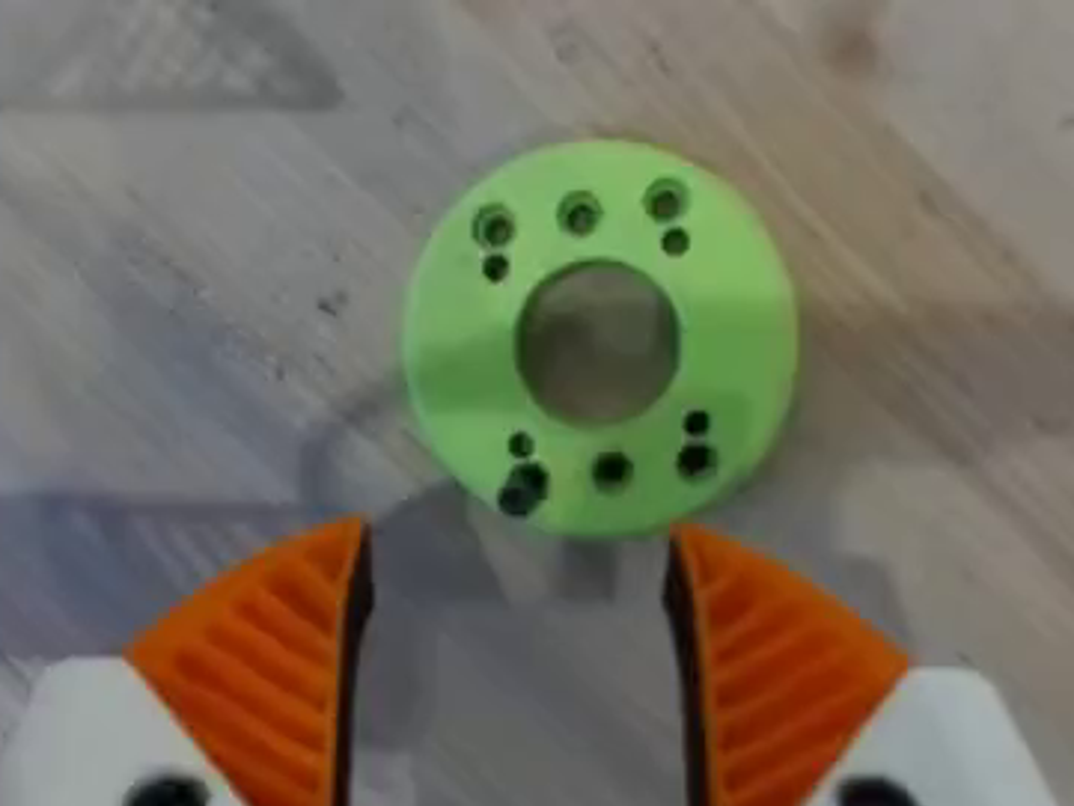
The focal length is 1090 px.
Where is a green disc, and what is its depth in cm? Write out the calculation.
Pixel: (593, 203)
Edges: (599, 141), (599, 536)
Span in pixels = 536 - 141 = 395 px
Actual span ≈ 8.7 cm
Depth = focal length × actual span / span in pixels = 1090 × 8.7 / 395 = 24.0 cm
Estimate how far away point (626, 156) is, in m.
0.24
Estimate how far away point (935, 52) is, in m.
0.24
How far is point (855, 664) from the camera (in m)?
0.16
